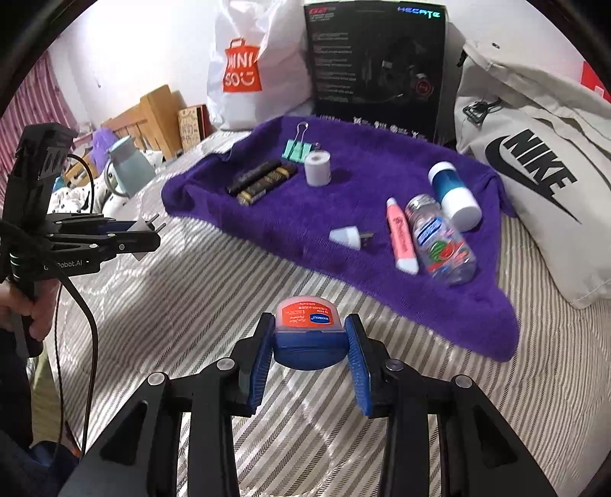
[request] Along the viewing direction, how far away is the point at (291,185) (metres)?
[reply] 0.26 m.
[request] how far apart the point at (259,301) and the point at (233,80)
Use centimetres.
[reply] 36 cm.
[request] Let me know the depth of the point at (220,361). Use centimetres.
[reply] 8 cm.
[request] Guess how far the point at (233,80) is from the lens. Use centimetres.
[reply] 29 cm.
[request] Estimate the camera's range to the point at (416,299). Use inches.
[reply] 6 in.
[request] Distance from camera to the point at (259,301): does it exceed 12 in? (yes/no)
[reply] No.
